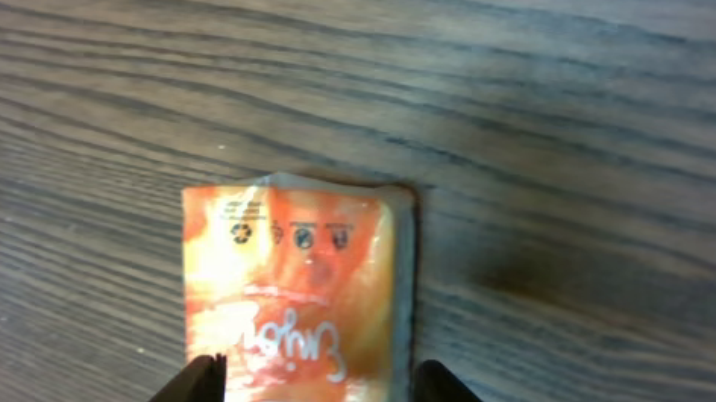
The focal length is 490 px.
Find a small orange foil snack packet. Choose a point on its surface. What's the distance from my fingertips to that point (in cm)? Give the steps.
Where the fingertips would meet: pixel (320, 384), depth ~ 9.5 cm
Small orange foil snack packet: pixel (298, 241), depth ~ 10.6 cm
Forward = object depth - fingertip depth = 10.6 - 9.5 = 1.1 cm
Right of the fingertips ~ -0.5 cm
Down from the fingertips ~ -2.7 cm
Straight-line distance = sqrt(forward**2 + right**2 + down**2) = sqrt(1.1**2 + (-0.5)**2 + (-2.7)**2) = 3.0 cm
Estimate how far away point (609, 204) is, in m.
0.107
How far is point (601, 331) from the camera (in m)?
0.111
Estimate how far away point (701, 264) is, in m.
0.103
